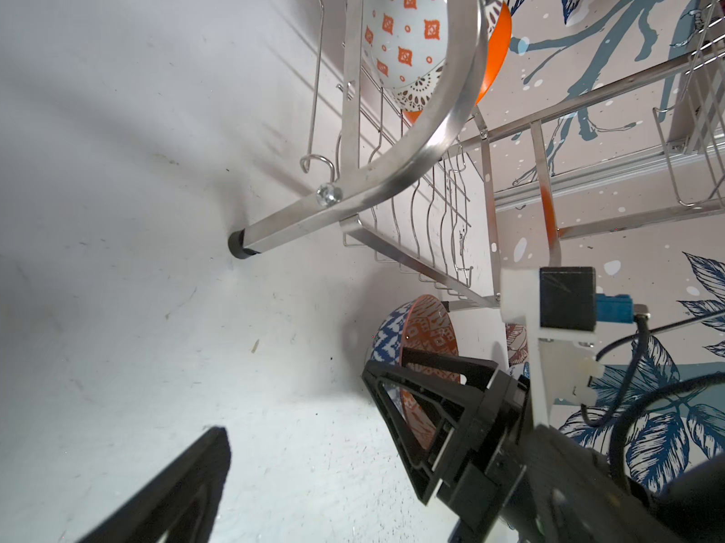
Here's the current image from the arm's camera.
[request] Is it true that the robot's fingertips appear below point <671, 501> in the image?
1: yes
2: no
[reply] 2
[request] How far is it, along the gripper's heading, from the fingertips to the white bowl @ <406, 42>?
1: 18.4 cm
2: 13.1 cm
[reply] 1
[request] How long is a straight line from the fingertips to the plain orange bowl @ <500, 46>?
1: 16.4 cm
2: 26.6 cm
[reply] 2
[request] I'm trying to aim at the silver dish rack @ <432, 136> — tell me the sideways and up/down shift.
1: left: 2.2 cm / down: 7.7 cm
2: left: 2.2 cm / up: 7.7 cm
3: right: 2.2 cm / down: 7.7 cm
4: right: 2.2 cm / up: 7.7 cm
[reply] 4
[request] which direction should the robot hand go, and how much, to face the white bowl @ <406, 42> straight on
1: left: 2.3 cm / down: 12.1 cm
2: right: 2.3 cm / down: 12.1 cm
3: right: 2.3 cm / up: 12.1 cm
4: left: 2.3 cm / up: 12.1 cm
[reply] 3
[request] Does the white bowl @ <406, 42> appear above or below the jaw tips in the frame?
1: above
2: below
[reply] 1
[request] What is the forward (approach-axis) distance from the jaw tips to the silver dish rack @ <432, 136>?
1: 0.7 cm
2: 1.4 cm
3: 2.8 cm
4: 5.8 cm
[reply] 4
